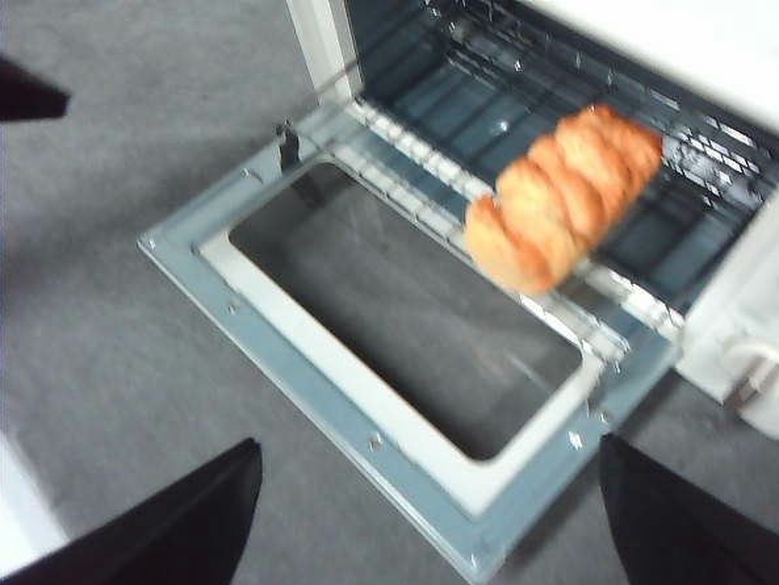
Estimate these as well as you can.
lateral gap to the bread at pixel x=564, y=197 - right: 2.5 inches
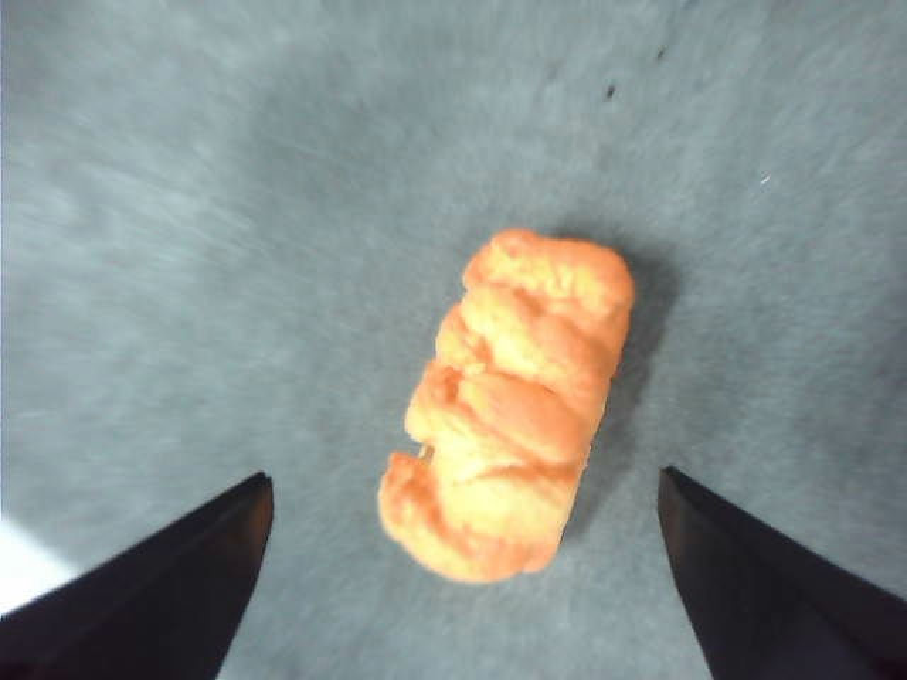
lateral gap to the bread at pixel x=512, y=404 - right: 0.5 inches
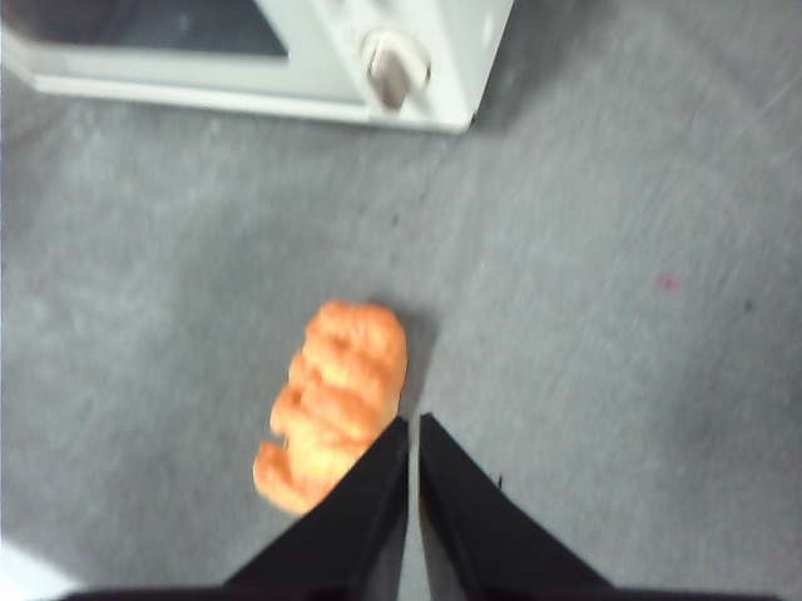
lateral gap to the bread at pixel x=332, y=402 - left: 1.5 inches
